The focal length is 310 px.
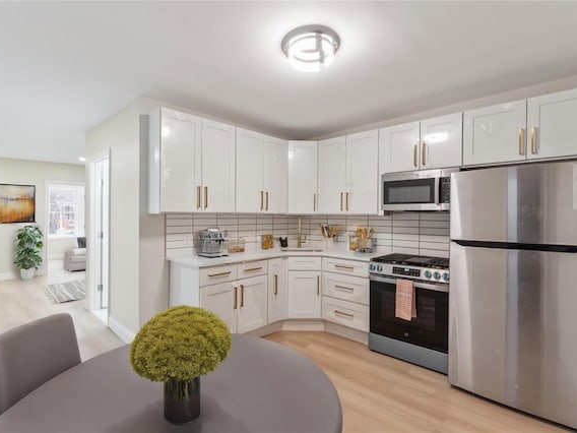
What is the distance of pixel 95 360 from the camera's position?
120 centimetres

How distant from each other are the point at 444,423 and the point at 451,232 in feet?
4.46

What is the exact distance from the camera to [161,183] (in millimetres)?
2766

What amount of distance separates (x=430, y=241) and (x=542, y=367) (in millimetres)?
1413

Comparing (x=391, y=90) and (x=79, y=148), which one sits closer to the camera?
(x=391, y=90)

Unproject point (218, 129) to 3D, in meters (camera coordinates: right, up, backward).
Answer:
(-0.72, 0.90, -3.20)

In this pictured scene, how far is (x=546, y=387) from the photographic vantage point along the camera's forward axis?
2.11 meters

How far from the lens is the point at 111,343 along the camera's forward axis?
10.6ft

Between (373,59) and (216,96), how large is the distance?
1.47m

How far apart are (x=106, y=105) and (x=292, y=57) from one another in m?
2.25

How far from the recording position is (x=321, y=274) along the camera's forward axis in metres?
3.61

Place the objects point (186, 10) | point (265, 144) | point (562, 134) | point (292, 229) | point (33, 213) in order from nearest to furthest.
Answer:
point (186, 10), point (562, 134), point (265, 144), point (292, 229), point (33, 213)

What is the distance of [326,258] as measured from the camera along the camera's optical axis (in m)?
3.59

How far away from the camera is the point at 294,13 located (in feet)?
5.72

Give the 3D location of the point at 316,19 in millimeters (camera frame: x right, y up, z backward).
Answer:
(159, 1137, -1799)

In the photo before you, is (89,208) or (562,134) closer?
(562,134)

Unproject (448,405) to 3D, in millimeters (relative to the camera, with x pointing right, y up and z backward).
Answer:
(1169, -1380, -2304)

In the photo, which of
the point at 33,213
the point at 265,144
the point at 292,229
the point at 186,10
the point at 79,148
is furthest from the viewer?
the point at 33,213

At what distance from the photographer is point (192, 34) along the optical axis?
1.94m

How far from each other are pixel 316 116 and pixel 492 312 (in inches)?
99.5

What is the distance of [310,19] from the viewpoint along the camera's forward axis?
1.80 metres

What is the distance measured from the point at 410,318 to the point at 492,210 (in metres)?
1.16

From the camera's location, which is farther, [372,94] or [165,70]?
[372,94]
